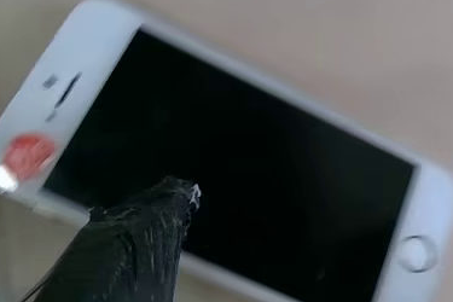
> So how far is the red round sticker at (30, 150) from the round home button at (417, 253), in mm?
about 105 millimetres
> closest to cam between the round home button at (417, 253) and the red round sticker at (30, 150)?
the red round sticker
